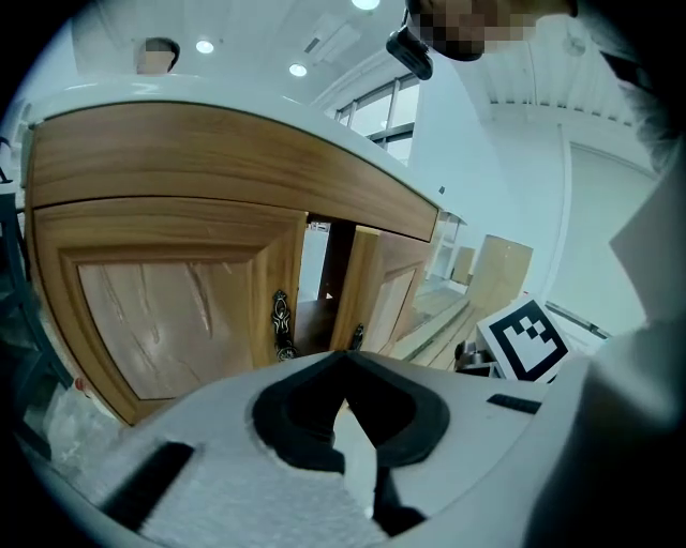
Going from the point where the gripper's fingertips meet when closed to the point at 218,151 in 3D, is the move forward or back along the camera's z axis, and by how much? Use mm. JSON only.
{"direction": "back", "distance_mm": 26}

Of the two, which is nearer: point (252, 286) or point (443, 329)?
point (252, 286)

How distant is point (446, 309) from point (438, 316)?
0.207m

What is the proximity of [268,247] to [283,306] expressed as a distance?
0.063m

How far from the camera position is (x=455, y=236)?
1.673 m

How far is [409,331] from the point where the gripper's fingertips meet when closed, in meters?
0.818

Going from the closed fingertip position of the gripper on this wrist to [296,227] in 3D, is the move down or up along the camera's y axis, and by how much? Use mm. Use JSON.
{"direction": "up", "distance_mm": 92}

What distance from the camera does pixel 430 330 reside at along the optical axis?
835 mm

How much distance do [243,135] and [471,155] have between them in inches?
109.14

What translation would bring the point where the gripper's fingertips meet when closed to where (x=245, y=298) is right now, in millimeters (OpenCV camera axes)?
(-98, -27, 27)

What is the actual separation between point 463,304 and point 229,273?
1.834 metres

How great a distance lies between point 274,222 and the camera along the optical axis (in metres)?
0.129

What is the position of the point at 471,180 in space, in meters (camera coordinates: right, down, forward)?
(1.710, -1.196, 1.645)

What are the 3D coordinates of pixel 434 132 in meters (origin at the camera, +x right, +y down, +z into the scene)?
(1.472, -2.207, 1.894)

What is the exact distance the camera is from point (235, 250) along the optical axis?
119mm

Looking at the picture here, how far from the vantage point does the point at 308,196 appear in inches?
5.49

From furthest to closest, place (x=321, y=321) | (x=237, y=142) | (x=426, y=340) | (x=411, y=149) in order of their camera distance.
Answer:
(x=411, y=149) → (x=426, y=340) → (x=321, y=321) → (x=237, y=142)

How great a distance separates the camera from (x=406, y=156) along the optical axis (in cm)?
267.8

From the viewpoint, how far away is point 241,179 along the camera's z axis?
103 millimetres

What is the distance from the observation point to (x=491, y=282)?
60.33 inches

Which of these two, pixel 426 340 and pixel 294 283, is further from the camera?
pixel 426 340

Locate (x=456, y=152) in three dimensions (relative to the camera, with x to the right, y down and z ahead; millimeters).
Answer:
(1630, -1691, 1722)

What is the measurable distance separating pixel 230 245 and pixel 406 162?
11.776ft

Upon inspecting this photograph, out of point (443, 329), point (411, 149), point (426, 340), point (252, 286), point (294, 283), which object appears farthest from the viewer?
point (411, 149)

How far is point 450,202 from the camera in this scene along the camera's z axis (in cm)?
190.6

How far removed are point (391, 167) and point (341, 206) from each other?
3.64 inches

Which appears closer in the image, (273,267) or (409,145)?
(273,267)
